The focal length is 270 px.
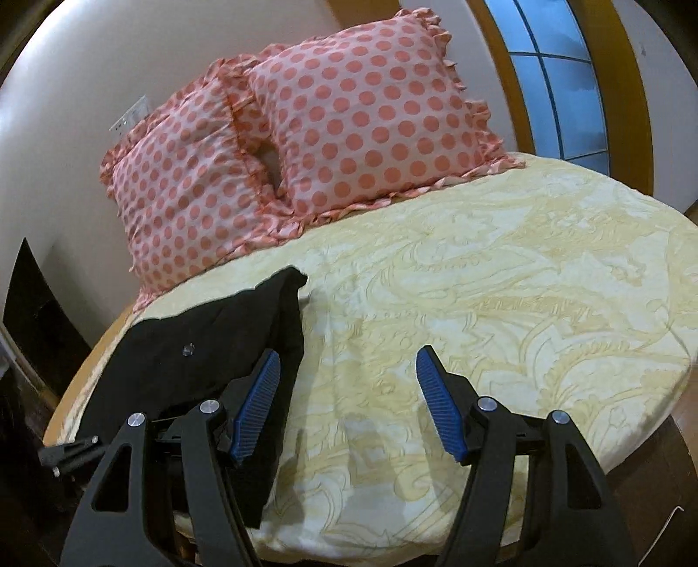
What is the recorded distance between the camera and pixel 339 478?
0.364 feet

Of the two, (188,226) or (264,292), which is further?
(188,226)

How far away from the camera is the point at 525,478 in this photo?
0.075 m

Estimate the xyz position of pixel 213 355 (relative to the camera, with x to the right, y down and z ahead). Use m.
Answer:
(-0.112, 0.058, 0.198)

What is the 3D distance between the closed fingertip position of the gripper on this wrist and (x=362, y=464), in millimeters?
56

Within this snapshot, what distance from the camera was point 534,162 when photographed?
364 millimetres

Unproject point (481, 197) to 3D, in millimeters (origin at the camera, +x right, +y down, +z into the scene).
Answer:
(180, -119, 321)

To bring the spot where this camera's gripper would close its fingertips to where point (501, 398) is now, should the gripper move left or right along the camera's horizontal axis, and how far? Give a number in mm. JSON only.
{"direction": "right", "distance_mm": 76}

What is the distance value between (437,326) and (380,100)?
377 millimetres

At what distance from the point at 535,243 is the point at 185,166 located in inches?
23.92

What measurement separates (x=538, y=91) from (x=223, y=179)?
1235 mm

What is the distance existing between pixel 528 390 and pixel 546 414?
0.018 m

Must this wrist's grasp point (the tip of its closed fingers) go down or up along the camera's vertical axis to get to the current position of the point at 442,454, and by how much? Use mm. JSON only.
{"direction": "down", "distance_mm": 43}

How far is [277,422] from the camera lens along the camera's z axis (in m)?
0.149

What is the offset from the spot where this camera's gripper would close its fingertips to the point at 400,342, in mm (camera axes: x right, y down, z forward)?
(33, 2, 46)

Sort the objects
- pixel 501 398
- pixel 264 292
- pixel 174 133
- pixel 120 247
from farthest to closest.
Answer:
pixel 120 247 > pixel 174 133 > pixel 264 292 > pixel 501 398

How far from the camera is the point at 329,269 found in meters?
0.304

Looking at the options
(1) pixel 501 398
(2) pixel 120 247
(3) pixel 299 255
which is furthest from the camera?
(2) pixel 120 247

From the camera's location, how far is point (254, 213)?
48.7cm

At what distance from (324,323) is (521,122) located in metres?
0.726

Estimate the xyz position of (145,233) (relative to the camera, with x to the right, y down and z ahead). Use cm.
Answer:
(-47.5, -12.1, 48.9)

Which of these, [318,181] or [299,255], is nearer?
[299,255]

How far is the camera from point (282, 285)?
0.227 metres

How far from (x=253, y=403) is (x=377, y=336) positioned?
0.389ft

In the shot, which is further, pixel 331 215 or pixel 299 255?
pixel 331 215

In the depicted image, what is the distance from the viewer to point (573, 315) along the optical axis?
12.8cm

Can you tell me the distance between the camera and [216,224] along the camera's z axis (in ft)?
1.568
